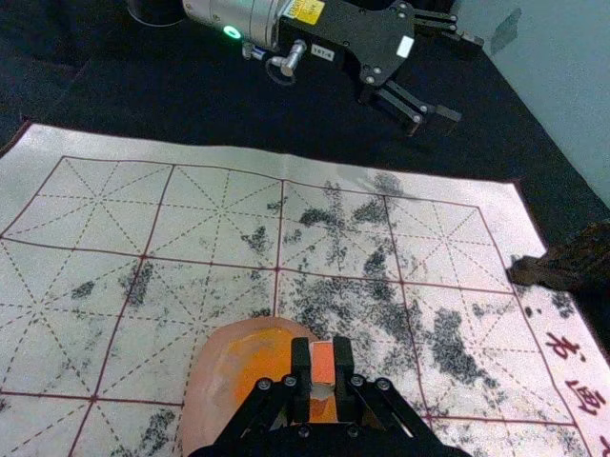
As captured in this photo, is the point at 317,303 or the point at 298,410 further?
the point at 317,303

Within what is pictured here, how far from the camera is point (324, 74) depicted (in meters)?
0.502

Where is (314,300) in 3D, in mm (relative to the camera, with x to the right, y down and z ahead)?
(8, 52, 274)

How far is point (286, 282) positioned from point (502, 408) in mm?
166

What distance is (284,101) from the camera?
1.450ft

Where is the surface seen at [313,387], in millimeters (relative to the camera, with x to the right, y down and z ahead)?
(4, 63, 150)

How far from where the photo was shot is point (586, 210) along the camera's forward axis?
39.7 centimetres

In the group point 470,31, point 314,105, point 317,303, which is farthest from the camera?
point 470,31

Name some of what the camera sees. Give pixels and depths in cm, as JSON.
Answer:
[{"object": "block", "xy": [322, 363], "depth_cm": 15.3}, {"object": "dish", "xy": [202, 399], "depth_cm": 21.2}]

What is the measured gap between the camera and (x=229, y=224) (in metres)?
0.307

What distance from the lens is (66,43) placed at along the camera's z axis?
732 mm

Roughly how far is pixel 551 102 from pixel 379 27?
0.363 m

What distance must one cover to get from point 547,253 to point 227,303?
250 millimetres

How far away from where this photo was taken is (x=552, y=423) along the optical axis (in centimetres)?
23.9

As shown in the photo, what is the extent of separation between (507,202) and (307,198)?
21.1cm

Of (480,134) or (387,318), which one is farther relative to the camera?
(480,134)

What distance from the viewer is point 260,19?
27.0cm

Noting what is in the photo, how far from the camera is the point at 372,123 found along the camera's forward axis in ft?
1.449
